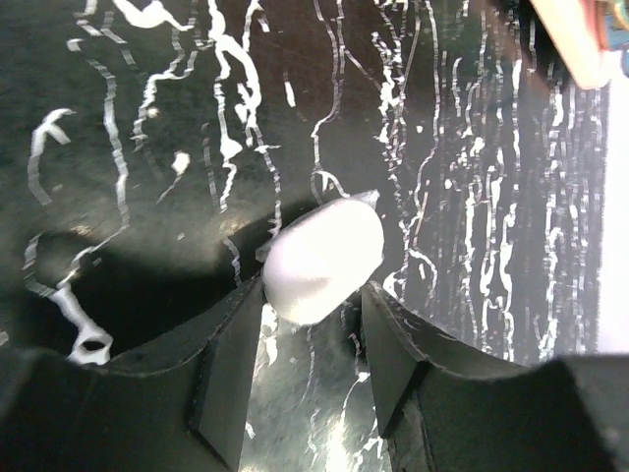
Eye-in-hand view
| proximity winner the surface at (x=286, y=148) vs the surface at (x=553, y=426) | surface at (x=553, y=426) |
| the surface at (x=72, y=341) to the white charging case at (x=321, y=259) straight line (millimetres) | 85 |
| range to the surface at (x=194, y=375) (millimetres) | 67 |
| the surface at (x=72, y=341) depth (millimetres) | 114 |
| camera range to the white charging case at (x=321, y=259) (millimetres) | 145 |
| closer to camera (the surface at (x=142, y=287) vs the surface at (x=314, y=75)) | surface at (x=142, y=287) |
